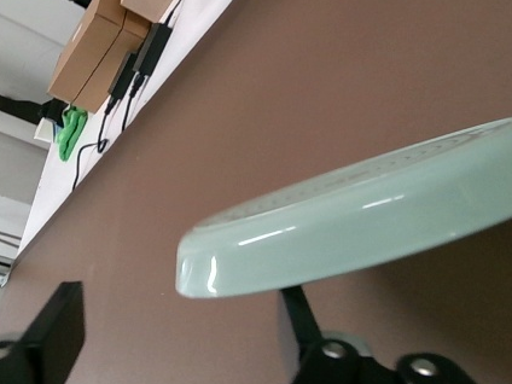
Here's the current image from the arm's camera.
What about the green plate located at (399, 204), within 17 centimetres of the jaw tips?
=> yes
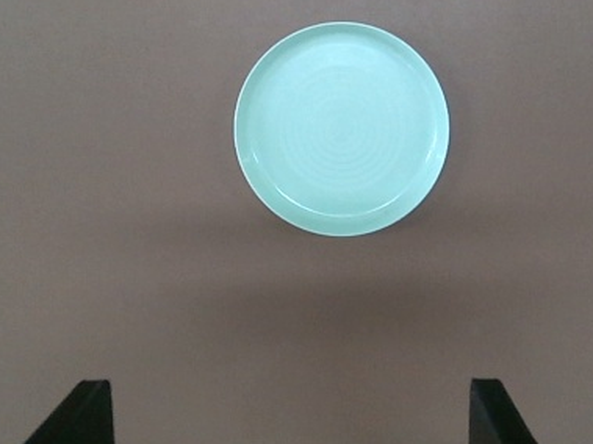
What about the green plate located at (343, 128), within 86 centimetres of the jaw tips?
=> yes
